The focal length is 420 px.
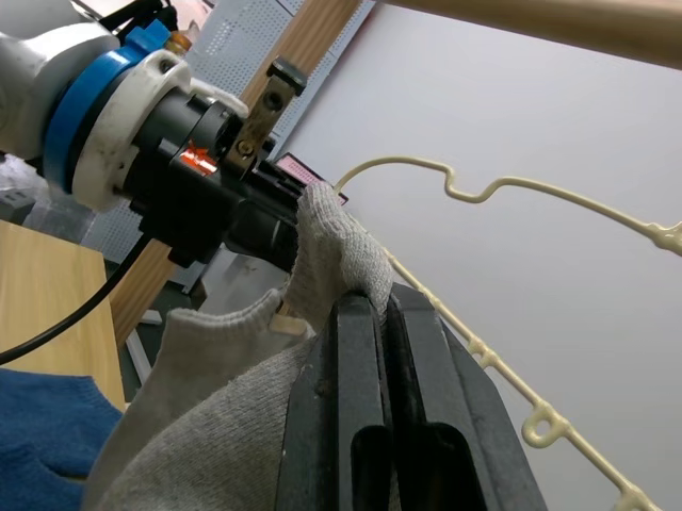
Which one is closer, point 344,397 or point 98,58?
point 344,397

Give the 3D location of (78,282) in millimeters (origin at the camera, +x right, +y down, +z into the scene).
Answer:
(-298, 34, 467)

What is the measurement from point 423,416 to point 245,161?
0.120m

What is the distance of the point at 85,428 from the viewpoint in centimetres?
32.2

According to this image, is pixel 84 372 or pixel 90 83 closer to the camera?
pixel 90 83

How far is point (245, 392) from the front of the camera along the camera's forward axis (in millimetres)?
95

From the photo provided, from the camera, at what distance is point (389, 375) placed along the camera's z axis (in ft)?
0.244

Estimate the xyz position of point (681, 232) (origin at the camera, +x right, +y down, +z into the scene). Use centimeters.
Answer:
(13.1, -0.8, 15.8)

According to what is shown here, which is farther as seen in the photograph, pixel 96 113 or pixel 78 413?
pixel 78 413

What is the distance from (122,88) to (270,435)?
130 millimetres

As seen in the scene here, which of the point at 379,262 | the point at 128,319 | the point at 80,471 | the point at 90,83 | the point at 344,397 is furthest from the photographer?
the point at 128,319

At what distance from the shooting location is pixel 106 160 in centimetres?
15.1

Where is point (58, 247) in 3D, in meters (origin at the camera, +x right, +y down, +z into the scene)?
(-0.340, -0.006, 0.495)

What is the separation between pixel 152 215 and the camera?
0.527 feet

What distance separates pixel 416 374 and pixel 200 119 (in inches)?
5.12

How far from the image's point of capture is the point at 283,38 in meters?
0.439

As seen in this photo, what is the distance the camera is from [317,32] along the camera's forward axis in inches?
17.19

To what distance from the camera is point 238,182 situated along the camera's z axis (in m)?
0.158

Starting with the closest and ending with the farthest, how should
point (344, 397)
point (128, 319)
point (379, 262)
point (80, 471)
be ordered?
1. point (344, 397)
2. point (379, 262)
3. point (80, 471)
4. point (128, 319)

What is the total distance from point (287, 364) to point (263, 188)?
0.295ft

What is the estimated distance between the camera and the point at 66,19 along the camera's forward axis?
0.149 m

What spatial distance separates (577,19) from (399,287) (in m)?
0.243

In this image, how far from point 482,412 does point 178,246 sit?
0.449 ft
